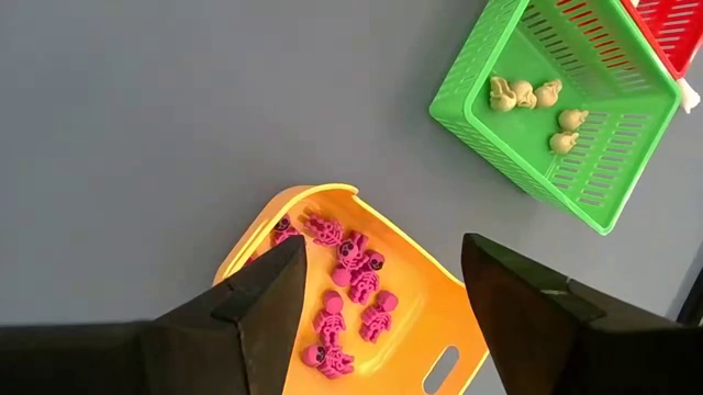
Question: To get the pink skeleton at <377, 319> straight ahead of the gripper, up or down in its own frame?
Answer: Down.

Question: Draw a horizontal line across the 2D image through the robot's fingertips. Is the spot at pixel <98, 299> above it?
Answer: No.

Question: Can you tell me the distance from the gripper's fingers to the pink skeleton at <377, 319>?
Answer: ~13 cm.

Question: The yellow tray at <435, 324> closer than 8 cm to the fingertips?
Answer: No.

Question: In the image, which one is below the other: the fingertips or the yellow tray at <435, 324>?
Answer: The yellow tray at <435, 324>.

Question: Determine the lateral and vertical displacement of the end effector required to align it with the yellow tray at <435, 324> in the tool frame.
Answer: 4 cm right, then 10 cm down.

